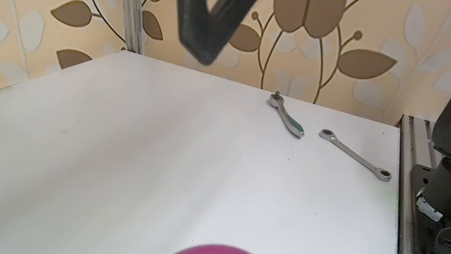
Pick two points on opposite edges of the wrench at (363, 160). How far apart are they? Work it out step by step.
Physical span ~ 13.7 cm
Edge pixels: (320, 130), (390, 179)
Span in pixels = sqrt((390 - 320)**2 + (179 - 130)**2) = 85 px
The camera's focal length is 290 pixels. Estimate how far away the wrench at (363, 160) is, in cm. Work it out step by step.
Depth = focal length * physical span / span in pixels = 290 * 13.7 / 85 = 46.7 cm
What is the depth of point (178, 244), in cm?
31.0
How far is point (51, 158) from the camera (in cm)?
40.7
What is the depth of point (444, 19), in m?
0.530
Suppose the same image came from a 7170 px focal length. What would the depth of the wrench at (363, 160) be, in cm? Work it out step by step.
Depth = focal length * physical span / span in pixels = 7170 * 13.7 / 85 = 1155.6 cm
